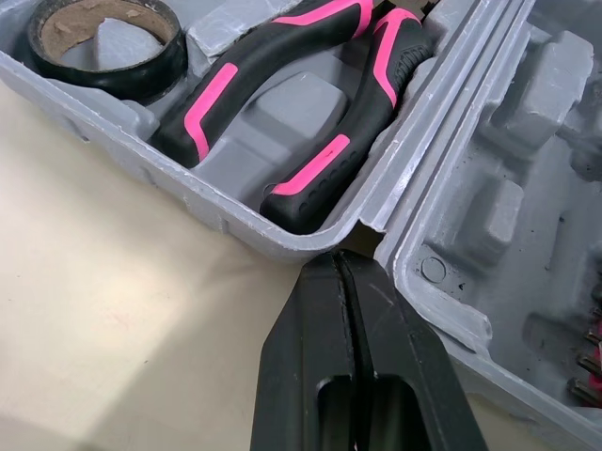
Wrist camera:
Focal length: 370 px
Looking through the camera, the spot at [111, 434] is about 8.0 cm away.
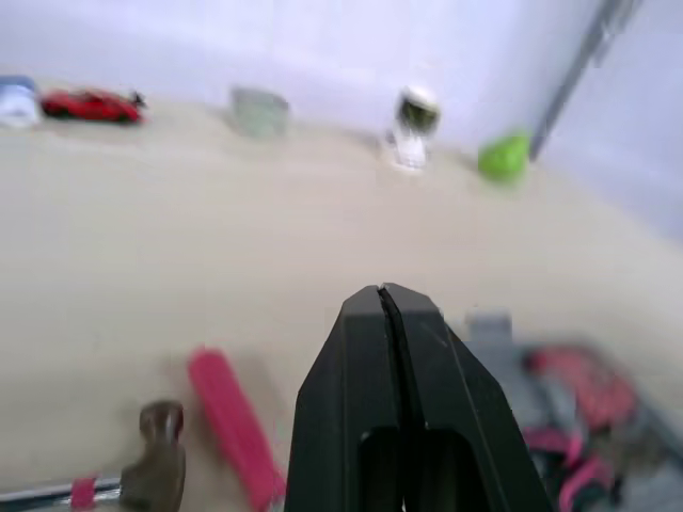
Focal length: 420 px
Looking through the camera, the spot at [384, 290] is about 9.0 cm away.
